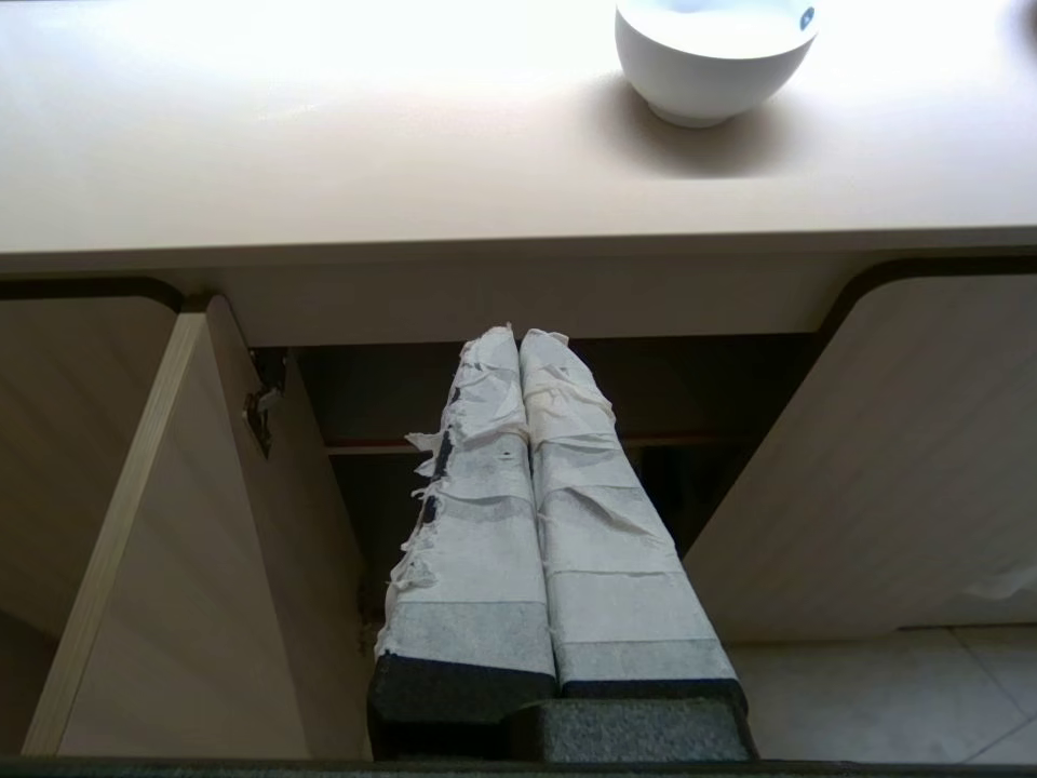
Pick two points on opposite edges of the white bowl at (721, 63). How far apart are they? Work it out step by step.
True size ≈ 9.6 cm
Edge pixels: (621, 63), (799, 63)
Apparent size = 799 − 621 = 178 px
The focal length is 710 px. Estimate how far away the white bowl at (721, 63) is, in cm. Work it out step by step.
Distance from the camera = focal length × true size ÷ apparent size = 710 × 9.6 ÷ 178 = 38.3 cm
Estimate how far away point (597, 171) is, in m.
0.419
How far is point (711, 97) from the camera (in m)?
0.391
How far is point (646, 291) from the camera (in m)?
0.432
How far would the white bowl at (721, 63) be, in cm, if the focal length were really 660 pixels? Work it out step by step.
Distance from the camera = focal length × true size ÷ apparent size = 660 × 9.6 ÷ 178 = 35.6 cm
